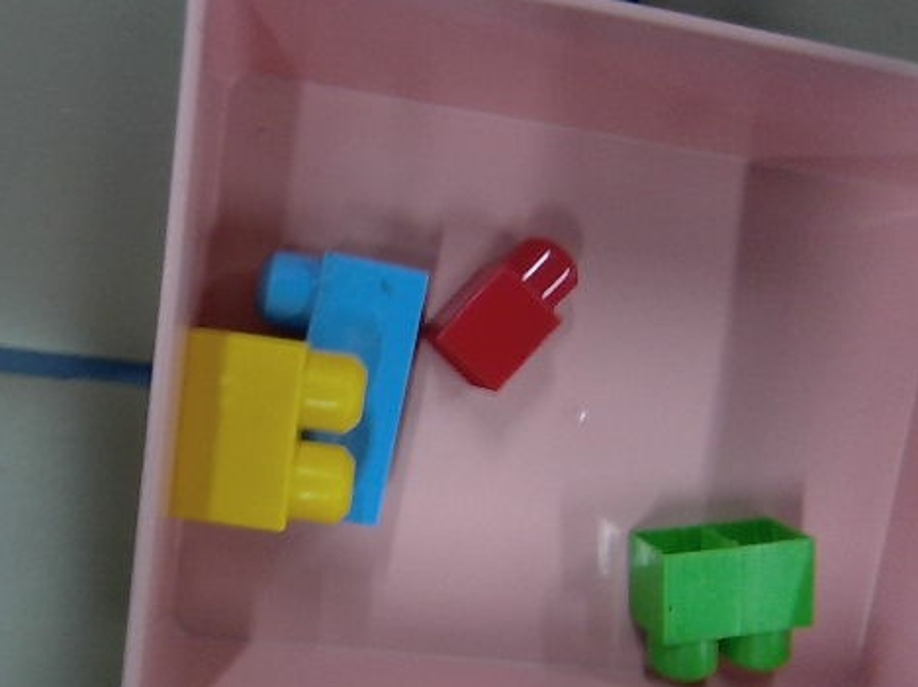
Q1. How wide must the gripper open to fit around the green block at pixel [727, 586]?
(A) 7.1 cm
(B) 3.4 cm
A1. A

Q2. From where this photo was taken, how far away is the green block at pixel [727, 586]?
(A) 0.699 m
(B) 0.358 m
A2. B

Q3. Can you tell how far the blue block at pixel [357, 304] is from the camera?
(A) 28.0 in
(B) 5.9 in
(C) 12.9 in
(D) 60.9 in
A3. C

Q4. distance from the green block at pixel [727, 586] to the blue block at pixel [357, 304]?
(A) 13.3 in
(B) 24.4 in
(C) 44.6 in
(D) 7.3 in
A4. D

